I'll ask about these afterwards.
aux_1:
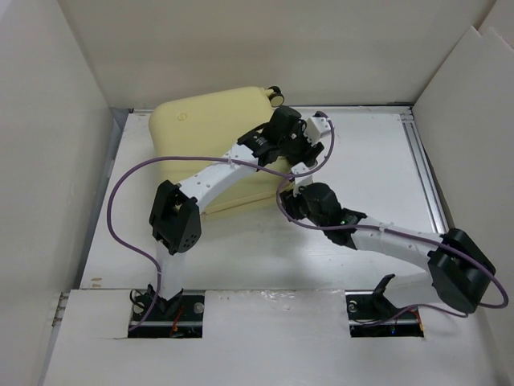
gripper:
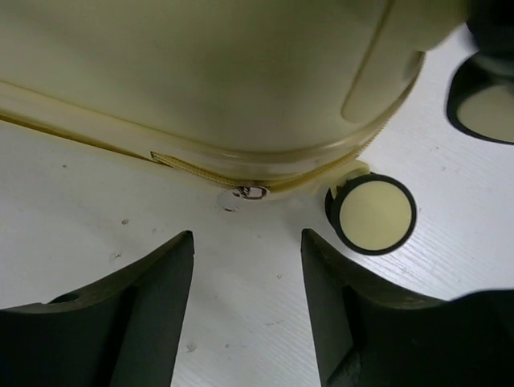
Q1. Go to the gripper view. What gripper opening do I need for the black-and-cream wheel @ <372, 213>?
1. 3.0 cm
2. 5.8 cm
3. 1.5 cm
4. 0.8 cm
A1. 2

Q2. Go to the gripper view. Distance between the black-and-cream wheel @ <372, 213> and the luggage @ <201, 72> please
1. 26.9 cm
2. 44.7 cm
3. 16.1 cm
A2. 3

